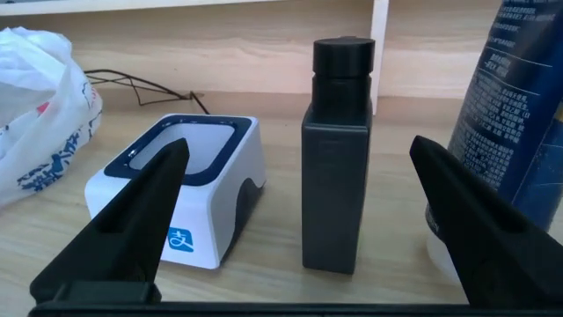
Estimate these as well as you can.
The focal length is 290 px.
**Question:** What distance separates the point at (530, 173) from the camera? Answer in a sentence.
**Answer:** That's 4.5 inches.

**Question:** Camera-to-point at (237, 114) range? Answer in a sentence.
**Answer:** I'd estimate 17.6 inches.

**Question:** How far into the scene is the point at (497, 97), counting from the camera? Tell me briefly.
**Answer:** 4.9 inches from the camera.

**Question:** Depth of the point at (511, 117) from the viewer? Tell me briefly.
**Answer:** Estimated at 4.6 inches.

